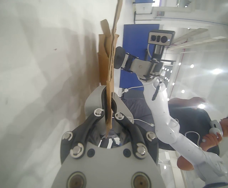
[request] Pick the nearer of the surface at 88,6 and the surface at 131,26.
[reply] surface at 88,6
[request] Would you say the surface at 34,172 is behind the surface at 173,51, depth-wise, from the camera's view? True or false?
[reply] False.
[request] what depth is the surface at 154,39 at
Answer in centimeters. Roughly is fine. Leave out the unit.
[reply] 24
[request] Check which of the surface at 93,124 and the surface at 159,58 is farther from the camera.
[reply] surface at 159,58
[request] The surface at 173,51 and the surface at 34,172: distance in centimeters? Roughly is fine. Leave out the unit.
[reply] 788
